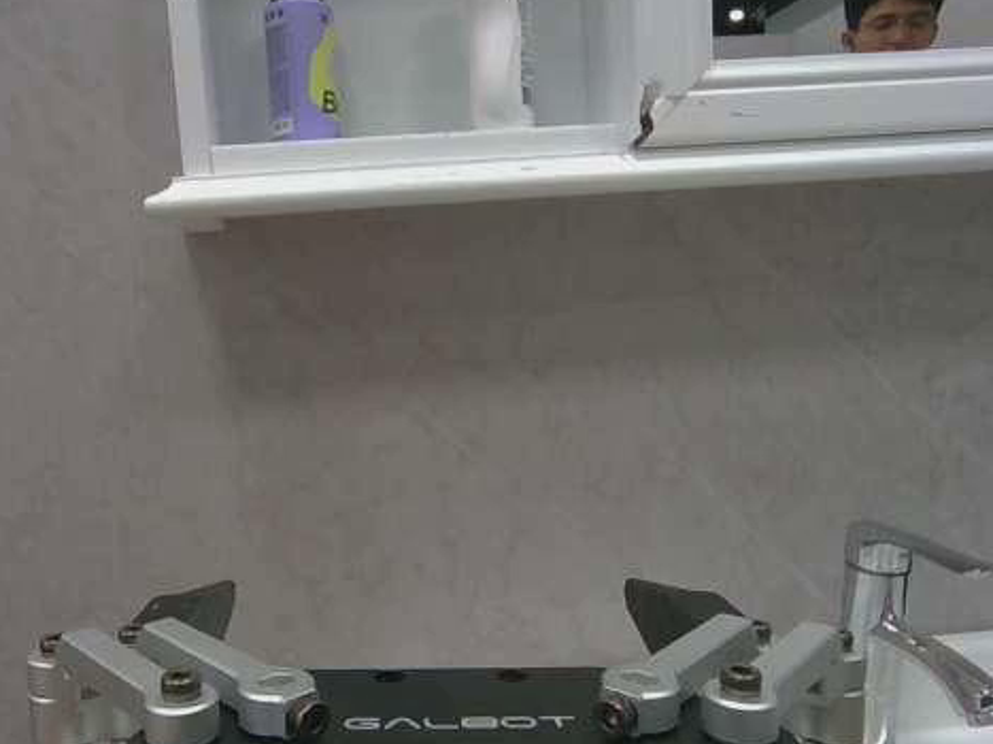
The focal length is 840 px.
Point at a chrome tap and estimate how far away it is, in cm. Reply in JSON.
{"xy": [879, 553], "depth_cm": 56.5}
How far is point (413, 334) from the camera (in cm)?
61.3
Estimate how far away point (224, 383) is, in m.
0.609
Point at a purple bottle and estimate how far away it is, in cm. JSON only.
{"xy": [303, 37], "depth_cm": 51.3}
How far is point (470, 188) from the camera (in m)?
0.487
